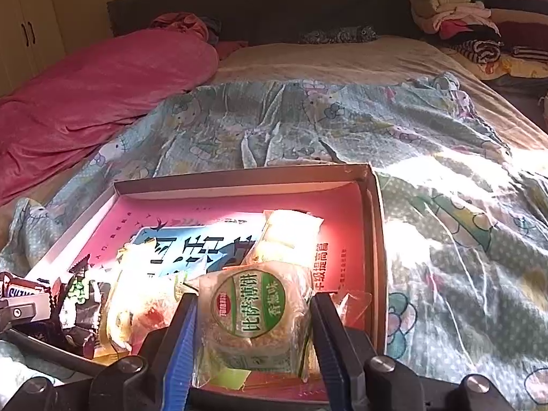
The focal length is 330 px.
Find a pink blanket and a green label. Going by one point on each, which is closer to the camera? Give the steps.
Pink blanket: pixel (34, 132), depth ≈ 57.6 cm
Green label: pixel (248, 306), depth ≈ 10.6 cm
Comparison: 10.6 < 57.6
Closer: green label
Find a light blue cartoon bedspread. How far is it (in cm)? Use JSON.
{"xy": [501, 290], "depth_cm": 17.7}
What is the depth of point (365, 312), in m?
0.183
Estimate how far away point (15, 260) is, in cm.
33.1
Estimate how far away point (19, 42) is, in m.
1.847
